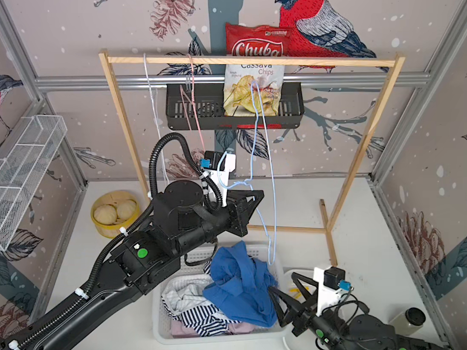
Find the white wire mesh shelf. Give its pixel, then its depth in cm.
(33, 154), 87.4 cm
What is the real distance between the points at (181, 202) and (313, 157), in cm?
94.7
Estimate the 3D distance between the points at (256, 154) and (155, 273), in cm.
87.8
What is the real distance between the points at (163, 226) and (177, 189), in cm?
5.8
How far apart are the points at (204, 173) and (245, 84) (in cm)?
49.6
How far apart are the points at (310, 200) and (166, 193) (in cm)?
80.1
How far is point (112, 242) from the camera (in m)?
0.49
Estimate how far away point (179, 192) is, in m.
0.45
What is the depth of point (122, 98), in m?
0.73
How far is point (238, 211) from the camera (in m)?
0.51
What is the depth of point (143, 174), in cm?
90.7
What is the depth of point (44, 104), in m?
0.97
